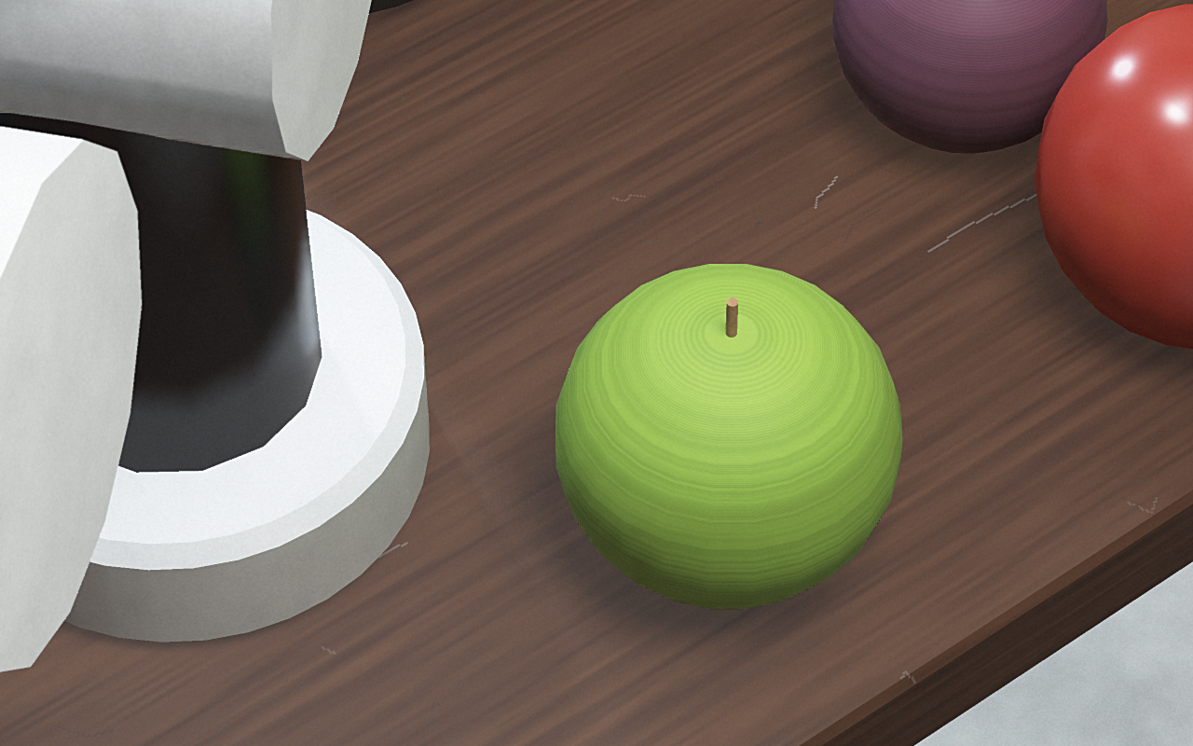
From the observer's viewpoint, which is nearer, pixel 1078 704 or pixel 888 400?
pixel 888 400

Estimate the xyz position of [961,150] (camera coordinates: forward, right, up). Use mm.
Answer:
(852, 88, 54)

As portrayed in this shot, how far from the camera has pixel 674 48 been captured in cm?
89.7

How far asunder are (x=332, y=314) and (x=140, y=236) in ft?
0.311

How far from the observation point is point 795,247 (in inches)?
33.62

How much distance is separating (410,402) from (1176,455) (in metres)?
0.178

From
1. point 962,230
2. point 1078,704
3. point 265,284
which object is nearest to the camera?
point 265,284

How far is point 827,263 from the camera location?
0.851 metres

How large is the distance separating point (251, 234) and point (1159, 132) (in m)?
0.207

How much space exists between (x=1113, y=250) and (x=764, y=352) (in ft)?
0.320

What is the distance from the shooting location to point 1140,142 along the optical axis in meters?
0.784

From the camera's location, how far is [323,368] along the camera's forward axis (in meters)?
0.786

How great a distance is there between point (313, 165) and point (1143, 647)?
85.6 cm

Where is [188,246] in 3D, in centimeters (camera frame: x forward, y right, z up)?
(71.3, -8.3, 2.6)

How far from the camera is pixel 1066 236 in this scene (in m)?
0.804

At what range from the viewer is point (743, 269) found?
764 mm

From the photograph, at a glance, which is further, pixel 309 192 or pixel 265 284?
pixel 309 192

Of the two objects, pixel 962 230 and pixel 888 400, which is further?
pixel 962 230

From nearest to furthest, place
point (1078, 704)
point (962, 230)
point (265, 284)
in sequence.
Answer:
point (265, 284), point (962, 230), point (1078, 704)

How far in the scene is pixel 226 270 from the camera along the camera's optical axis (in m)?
0.724

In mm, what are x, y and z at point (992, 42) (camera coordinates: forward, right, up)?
(824, 93, 77)

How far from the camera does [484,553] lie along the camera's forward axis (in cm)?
79.6

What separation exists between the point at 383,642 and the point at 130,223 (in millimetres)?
230
